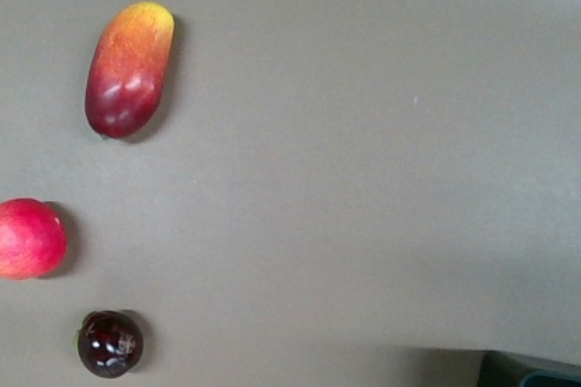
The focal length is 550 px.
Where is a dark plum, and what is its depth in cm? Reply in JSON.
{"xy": [110, 337], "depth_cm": 49.0}
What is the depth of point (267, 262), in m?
0.511
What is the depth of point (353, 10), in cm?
47.9
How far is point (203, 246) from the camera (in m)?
0.518
